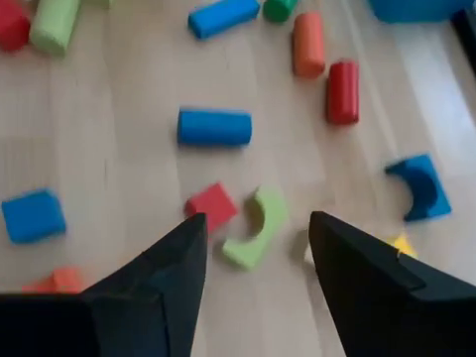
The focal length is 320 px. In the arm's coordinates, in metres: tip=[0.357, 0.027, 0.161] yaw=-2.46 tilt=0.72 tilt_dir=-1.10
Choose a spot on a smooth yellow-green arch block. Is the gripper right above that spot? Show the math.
Smooth yellow-green arch block: at (244, 252)
Spot straight below the gripper: (204, 268)
Offset right in the picture ≈ 0.027 m
Offset up in the picture ≈ 0.011 m
Picture right, in the arm's axes = (cos(yaw), sin(yaw)) = (cos(-2.46), sin(-2.46)) = (-0.777, -0.630)
Picture up, in the arm's axes = (-sin(yaw), cos(yaw)) = (0.630, -0.777)
Move = offset right × picture right + offset up × picture up = 0.027 × (-0.777, -0.630) + 0.011 × (0.630, -0.777) = (-0.014, -0.026) m
Goal = tip + move = (0.357, 0.027) + (-0.014, -0.026) = (0.343, 0.001) m
Length of the move = √((-0.014)² + (-0.026)²) = 0.030 m
Lined up (within 0.02 m)? 0.030 ≥ 0.02, so no
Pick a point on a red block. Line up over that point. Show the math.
Red block: at (211, 202)
Spot straight below the gripper: (204, 268)
Offset right in the picture ≈ 0.001 m
Offset up in the picture ≈ 0.047 m
Picture right, in the arm's axes = (cos(yaw), sin(yaw)) = (cos(-2.46), sin(-2.46)) = (-0.777, -0.630)
Picture up, in the arm's axes = (-sin(yaw), cos(yaw)) = (0.630, -0.777)
Move = offset right × picture right + offset up × picture up = 0.001 × (-0.777, -0.630) + 0.047 × (0.630, -0.777) = (0.029, -0.037) m
Goal = tip + move = (0.357, 0.027) + (0.029, -0.037) = (0.386, -0.010) m
Length of the move = √(0.029² + (-0.037)²) = 0.047 m
Lined up to begin with (within 0.02 m)? 0.047 ≥ 0.02, so no
